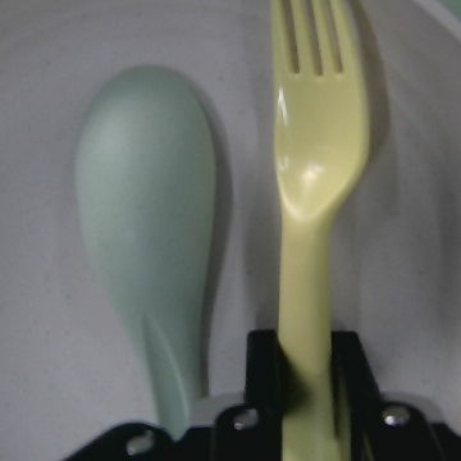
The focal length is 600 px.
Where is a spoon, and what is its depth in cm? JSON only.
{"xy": [146, 165], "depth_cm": 14.5}
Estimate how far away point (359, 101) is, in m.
0.140
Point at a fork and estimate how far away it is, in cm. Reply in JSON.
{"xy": [320, 90], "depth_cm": 14.1}
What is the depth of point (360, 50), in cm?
14.0
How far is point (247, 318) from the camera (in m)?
0.158
